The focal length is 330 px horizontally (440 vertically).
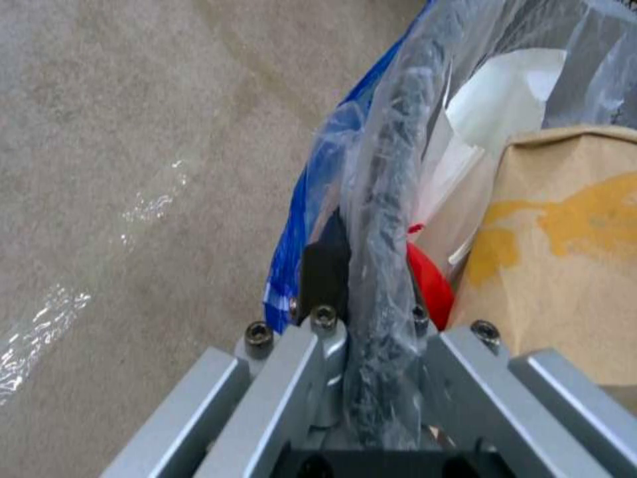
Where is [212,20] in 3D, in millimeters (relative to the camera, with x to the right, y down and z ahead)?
(-213, -329, 651)

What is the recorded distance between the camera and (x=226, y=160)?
55.2 cm

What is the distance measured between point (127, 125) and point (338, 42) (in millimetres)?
512

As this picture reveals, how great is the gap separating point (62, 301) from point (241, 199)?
25.7 cm

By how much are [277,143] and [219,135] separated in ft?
0.343

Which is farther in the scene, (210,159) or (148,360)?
(210,159)

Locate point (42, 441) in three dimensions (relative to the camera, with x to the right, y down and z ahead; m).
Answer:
(-0.292, 0.161, 0.340)

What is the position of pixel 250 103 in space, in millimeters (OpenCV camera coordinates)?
(-129, -193, 618)

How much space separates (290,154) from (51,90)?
0.370m

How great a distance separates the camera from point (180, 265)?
18.16 inches

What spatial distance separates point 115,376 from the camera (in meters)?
0.385

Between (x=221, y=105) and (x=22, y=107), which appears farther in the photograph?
(x=221, y=105)

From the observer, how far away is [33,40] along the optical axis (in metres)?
0.485

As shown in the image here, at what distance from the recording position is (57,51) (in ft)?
1.621

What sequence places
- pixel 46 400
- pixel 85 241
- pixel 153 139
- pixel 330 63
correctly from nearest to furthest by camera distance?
pixel 46 400 < pixel 85 241 < pixel 153 139 < pixel 330 63

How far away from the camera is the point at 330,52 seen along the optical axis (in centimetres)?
77.7

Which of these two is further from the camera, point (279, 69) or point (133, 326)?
point (279, 69)

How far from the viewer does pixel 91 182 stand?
0.449 m

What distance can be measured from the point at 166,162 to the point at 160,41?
0.654ft

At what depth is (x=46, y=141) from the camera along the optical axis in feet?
1.453

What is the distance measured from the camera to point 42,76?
0.472 metres

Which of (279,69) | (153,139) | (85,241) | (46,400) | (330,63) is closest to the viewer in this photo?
(46,400)

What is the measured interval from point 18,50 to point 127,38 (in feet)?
0.483
